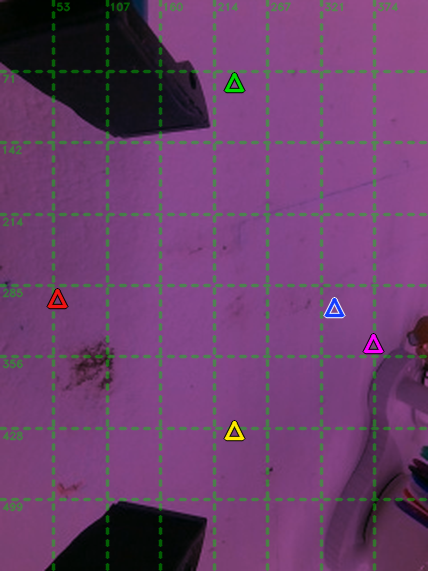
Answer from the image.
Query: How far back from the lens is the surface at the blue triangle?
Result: The surface at the blue triangle appears at a camera distance of 24.8 cm.
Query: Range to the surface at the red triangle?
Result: The camera sees the surface at the red triangle at a depth of 14.1 cm.
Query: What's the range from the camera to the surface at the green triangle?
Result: The distance between the lens and the surface at the green triangle is 16.0 cm.
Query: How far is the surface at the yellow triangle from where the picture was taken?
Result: From the viewpoint of this photo, the surface at the yellow triangle is 22.3 cm away.
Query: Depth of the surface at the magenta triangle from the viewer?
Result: The estimated depth of the surface at the magenta triangle from the camera is 29.5 cm.
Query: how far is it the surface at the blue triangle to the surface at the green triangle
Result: The 3D distance between the surface at the blue triangle and the surface at the green triangle comes to 14.9 cm.
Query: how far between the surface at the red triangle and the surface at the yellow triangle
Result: The surface at the yellow triangle lies at a distance from the surface at the red triangle of about 13.3 cm.
